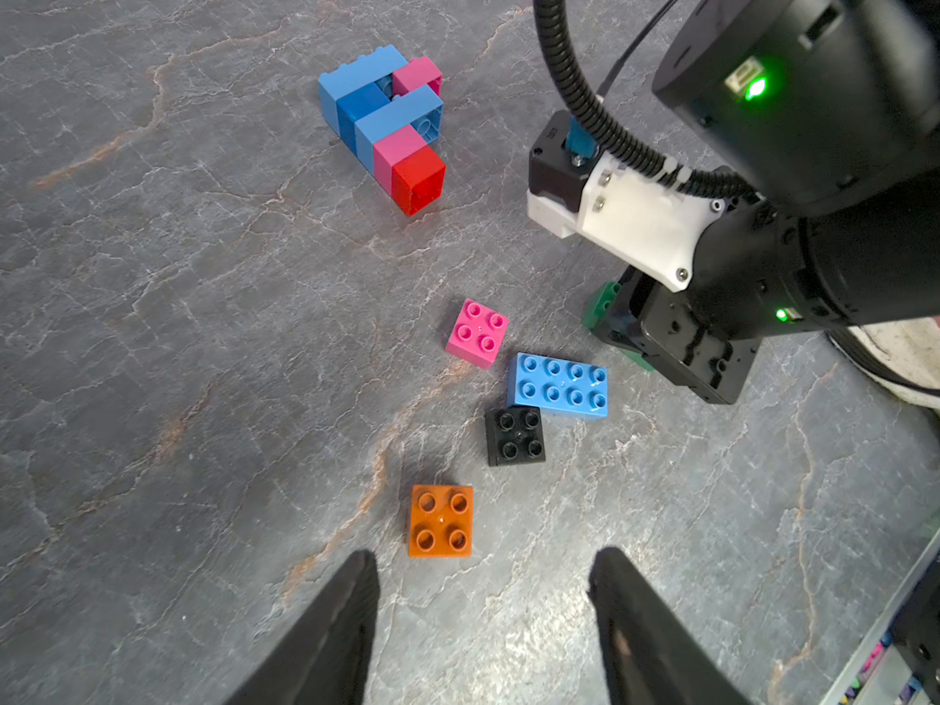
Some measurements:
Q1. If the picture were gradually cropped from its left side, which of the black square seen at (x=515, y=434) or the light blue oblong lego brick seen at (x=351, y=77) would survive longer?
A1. the black square

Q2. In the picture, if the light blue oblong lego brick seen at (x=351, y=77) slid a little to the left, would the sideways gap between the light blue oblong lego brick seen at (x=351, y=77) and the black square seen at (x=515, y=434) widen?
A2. yes

